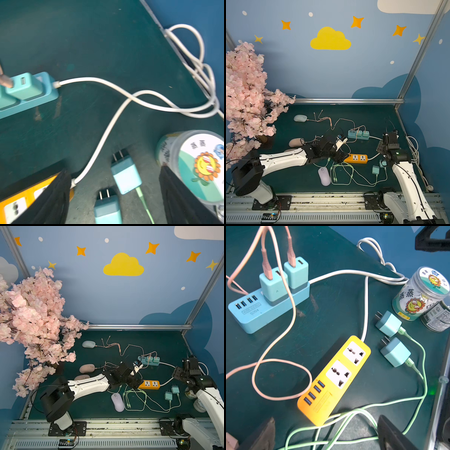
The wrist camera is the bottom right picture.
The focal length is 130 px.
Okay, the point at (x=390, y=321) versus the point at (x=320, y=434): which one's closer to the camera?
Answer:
point at (x=320, y=434)
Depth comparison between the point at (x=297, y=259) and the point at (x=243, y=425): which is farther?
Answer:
point at (x=297, y=259)
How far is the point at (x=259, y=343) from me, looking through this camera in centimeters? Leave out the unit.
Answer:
21.4
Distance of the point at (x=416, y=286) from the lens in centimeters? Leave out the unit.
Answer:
30.3
